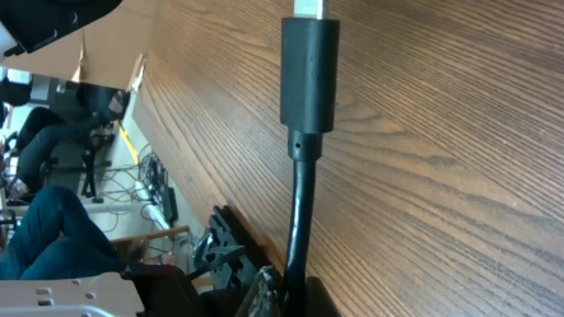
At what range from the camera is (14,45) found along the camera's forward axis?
0.18 meters

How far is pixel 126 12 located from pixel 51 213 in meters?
1.72

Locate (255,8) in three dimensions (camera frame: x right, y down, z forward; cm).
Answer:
(-3.3, -19.2, 52.4)

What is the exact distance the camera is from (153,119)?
77.7 centimetres

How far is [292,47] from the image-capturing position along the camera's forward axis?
8.7 centimetres

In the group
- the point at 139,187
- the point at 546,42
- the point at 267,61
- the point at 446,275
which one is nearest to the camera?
the point at 546,42

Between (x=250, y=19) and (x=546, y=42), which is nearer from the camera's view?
(x=546, y=42)

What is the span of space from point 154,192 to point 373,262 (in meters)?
3.06

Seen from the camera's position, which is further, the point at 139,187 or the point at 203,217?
the point at 139,187

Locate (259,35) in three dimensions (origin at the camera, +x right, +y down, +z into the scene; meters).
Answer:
(-0.028, -0.154, 0.512)

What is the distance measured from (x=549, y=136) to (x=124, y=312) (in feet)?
1.02

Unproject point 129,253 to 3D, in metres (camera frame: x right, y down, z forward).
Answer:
(-0.937, 0.587, 2.604)

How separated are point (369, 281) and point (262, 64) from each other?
0.28 m

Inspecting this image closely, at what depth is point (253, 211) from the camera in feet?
1.63

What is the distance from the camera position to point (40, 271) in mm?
1814

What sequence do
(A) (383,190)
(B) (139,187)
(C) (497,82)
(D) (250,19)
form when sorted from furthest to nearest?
(B) (139,187), (D) (250,19), (A) (383,190), (C) (497,82)

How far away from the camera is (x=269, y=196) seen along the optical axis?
47.6cm

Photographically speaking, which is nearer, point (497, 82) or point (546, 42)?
point (546, 42)

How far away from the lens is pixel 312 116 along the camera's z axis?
0.09 m

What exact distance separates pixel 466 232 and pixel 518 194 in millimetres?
46

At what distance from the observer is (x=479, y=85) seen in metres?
0.29

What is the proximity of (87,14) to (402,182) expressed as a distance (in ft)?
0.83

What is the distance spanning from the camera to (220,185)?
1.853ft
